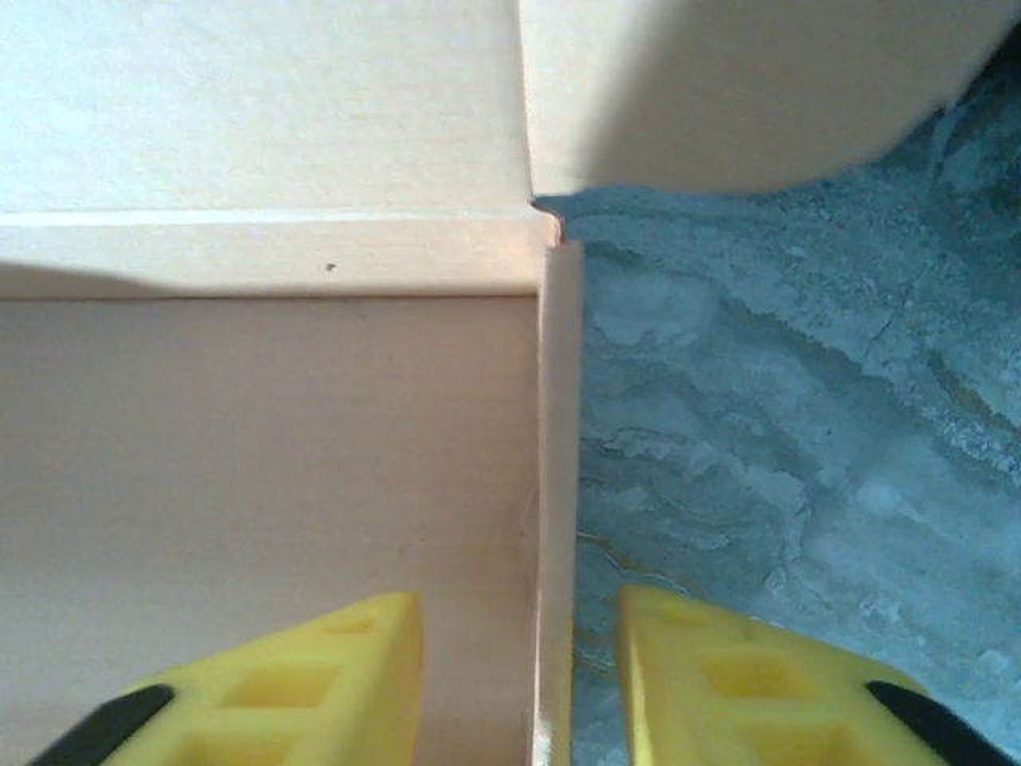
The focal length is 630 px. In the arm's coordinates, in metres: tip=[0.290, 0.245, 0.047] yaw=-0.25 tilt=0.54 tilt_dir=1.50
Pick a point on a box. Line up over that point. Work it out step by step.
Box: at (345, 431)
Spot straight below the gripper: (533, 579)
Gap right in the image ~ -0.037 m
Gap up in the image ~ 0.029 m
Image right, in the arm's axes = (cos(yaw), sin(yaw)) = (cos(-0.25), sin(-0.25)) = (0.969, -0.247)
Image up, in the arm's axes = (-sin(yaw), cos(yaw)) = (0.247, 0.969)
Move = gap right * image right + gap up * image up = -0.037 * (0.969, -0.247) + 0.029 * (0.247, 0.969) = (-0.029, 0.037) m
Target = tip + move = (0.290, 0.245) + (-0.029, 0.037) = (0.261, 0.282) m
Distance to move = sqrt((-0.029)**2 + 0.037**2) = 0.047 m
Lined up before the move (within 0.02 m)? 0.047 >= 0.02, so no
